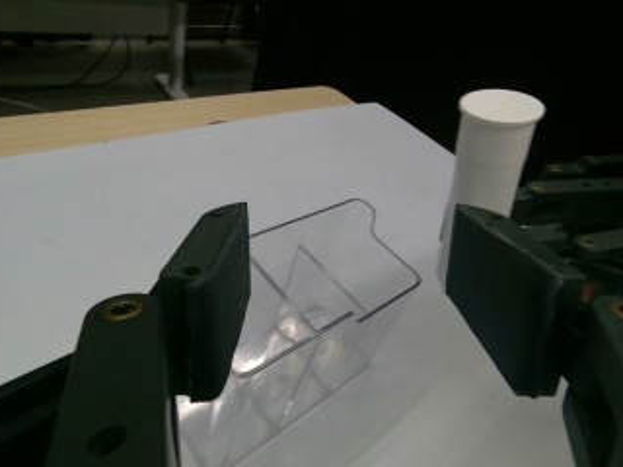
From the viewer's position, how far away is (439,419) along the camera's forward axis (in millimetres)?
277

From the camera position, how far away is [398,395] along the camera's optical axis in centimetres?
28.3

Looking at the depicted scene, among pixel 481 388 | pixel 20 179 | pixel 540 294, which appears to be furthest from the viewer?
pixel 20 179

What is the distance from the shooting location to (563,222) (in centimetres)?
20.1

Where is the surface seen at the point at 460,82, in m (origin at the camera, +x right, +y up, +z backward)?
(0.350, 0.354, -0.979)

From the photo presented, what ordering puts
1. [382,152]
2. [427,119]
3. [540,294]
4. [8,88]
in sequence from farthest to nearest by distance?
1. [8,88]
2. [427,119]
3. [382,152]
4. [540,294]

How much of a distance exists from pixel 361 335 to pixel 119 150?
29.7cm

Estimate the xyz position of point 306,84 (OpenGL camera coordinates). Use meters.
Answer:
(-0.014, 0.481, -1.366)

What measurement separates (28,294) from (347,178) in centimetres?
30.5

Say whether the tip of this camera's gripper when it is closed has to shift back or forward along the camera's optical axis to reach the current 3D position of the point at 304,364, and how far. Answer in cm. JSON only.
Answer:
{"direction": "forward", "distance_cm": 9.0}

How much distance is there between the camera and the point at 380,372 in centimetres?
29.3

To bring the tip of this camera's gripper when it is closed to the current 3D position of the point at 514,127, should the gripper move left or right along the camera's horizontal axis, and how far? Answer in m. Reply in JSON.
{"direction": "right", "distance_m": 0.056}

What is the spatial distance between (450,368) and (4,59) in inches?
78.80

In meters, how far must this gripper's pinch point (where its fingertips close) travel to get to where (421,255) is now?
0.300

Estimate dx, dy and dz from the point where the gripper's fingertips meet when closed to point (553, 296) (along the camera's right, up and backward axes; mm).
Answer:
(27, -8, 44)

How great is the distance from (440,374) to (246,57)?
2239 mm

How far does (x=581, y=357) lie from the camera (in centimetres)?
6.5

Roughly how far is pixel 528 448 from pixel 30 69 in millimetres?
1984

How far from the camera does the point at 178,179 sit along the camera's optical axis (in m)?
0.387

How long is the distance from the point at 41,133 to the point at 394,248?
1.187ft

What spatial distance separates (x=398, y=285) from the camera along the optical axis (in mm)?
246

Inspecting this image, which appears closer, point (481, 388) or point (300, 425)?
point (300, 425)

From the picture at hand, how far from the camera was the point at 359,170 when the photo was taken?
18.73 inches

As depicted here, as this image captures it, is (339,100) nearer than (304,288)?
No

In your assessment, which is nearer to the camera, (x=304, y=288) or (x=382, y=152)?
(x=304, y=288)

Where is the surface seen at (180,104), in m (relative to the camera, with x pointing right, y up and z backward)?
(-0.162, 0.160, -0.527)

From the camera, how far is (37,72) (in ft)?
5.329
